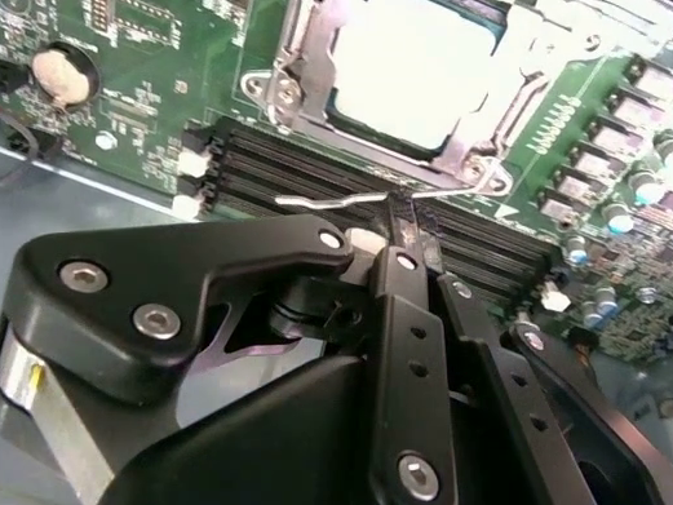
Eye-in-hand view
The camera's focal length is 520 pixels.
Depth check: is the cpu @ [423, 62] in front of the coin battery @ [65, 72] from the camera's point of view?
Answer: Yes.
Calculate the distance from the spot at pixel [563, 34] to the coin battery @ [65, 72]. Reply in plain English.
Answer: The straight-line distance between the spot at pixel [563, 34] and the coin battery @ [65, 72] is 16.6 cm.
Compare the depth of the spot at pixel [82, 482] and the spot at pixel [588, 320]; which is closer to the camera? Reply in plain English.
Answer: Between the spot at pixel [82, 482] and the spot at pixel [588, 320], the one that comes first in depth is the spot at pixel [82, 482].
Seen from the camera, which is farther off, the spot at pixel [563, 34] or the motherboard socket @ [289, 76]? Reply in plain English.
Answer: Measured from the camera, the farther of the spot at pixel [563, 34] and the motherboard socket @ [289, 76] is the motherboard socket @ [289, 76].
